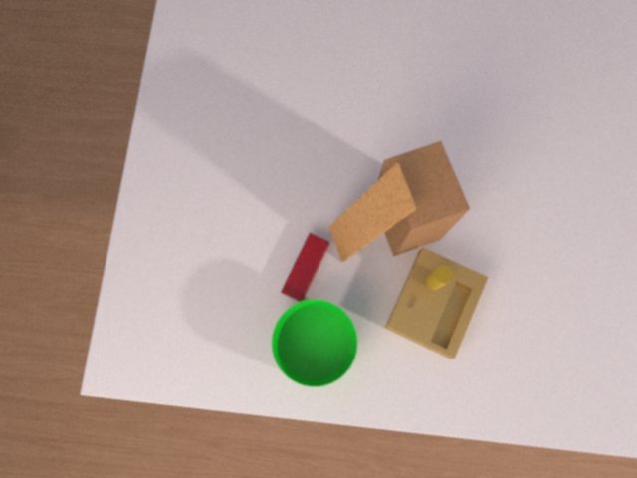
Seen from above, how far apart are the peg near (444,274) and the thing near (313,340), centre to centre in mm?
176
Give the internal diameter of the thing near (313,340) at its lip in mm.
105
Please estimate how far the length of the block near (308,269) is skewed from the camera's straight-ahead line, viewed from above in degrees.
29
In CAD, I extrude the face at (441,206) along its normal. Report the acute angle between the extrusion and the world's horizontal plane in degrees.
90
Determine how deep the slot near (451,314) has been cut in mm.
16
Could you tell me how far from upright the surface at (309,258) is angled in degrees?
90
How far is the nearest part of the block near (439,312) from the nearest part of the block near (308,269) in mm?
115
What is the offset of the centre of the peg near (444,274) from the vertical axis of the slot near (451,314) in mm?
48
